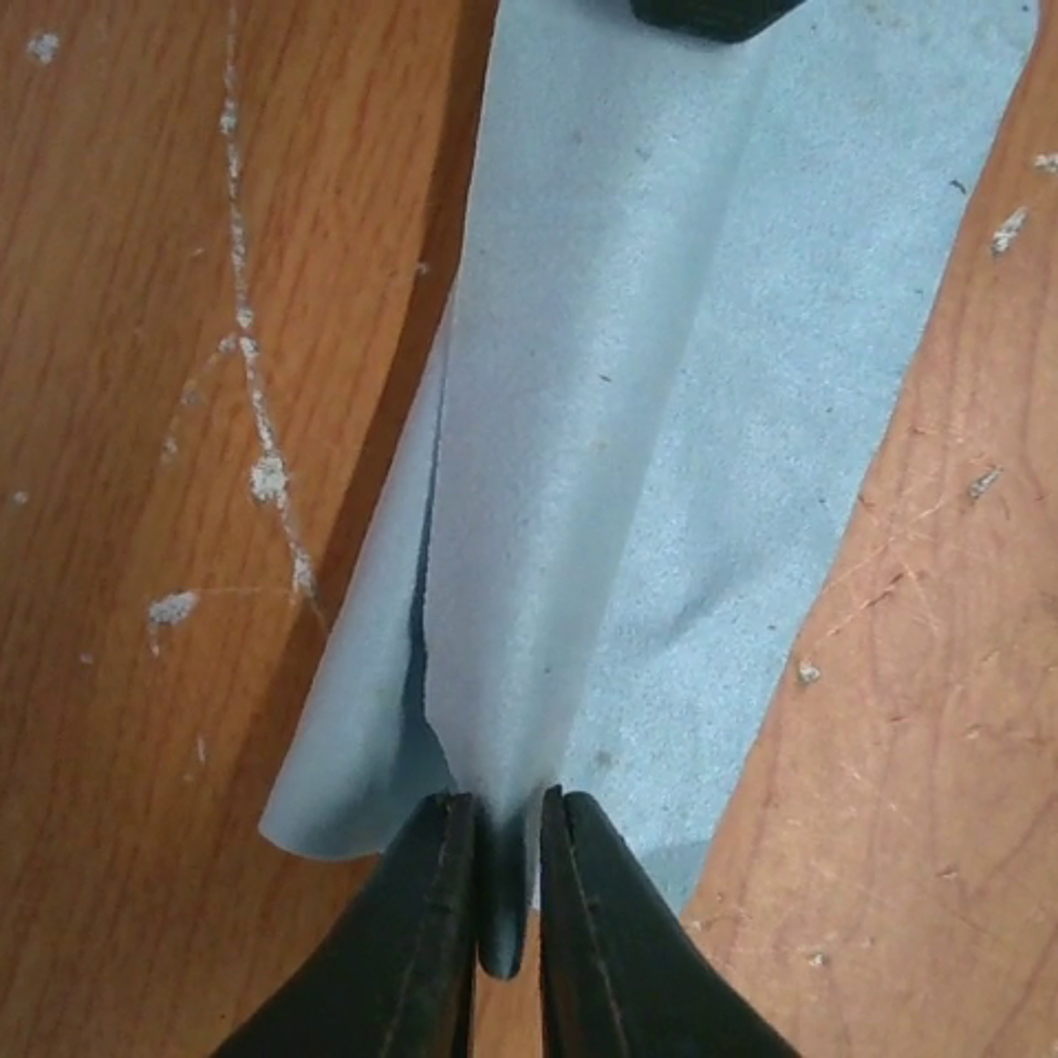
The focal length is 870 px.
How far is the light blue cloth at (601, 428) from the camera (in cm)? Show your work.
True span ≈ 5.8 cm
Endpoints: (430, 363), (844, 520)
Span in the image = √((844 - 430)² + (520 - 363)²) = 443 px
Depth = focal length · true span / span in the image = 870 · 5.8 / 443 = 11.4 cm
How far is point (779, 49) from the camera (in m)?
0.11
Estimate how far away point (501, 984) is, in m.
0.11
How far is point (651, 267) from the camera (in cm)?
10.3
